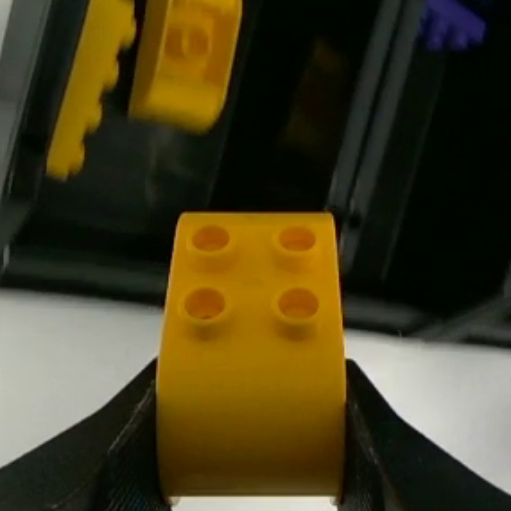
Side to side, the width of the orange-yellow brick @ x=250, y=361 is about 31 millimetres.
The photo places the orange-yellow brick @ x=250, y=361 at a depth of 120 millimetres.
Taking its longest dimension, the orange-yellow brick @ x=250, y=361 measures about 53 millimetres.
